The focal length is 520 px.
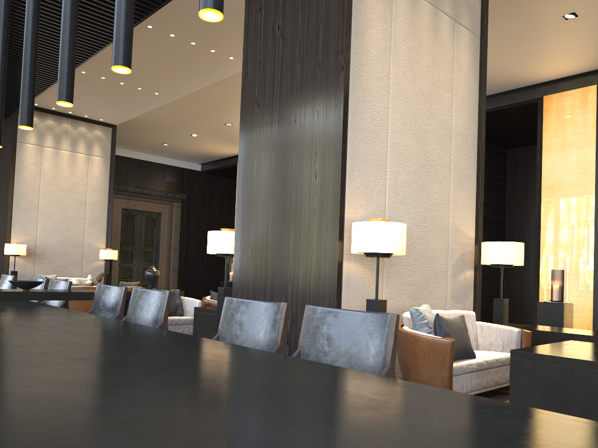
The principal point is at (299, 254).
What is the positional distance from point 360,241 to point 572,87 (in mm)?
7078

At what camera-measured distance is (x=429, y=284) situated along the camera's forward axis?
4549mm

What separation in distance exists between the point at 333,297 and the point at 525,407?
8.83 feet

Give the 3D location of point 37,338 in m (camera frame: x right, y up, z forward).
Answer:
(-0.87, -0.28, 1.72)

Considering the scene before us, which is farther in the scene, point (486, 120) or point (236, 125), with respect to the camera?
point (236, 125)

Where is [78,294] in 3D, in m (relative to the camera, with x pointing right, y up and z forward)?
(-1.58, -0.29, 3.69)

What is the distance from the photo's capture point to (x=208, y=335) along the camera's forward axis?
580 cm

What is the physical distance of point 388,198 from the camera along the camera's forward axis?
4.15m

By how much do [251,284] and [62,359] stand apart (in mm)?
3064

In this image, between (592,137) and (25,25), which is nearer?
(25,25)

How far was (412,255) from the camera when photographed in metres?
4.38

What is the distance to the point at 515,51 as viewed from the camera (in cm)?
768

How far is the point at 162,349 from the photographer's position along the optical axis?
5.21 ft

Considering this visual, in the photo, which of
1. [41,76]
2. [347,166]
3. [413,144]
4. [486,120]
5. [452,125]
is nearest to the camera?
[347,166]

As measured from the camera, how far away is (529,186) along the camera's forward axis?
1191 cm

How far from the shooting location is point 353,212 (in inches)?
152

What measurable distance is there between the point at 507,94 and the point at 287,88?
21.8 ft

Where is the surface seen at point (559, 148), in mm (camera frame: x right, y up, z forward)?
(4367, 1780, 8658)

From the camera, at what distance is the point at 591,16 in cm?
660

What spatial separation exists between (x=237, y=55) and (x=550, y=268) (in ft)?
19.1

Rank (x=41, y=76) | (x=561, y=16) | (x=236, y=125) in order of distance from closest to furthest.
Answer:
(x=561, y=16)
(x=41, y=76)
(x=236, y=125)

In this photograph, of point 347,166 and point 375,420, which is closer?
point 375,420

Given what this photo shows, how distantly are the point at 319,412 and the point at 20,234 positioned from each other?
1107 cm
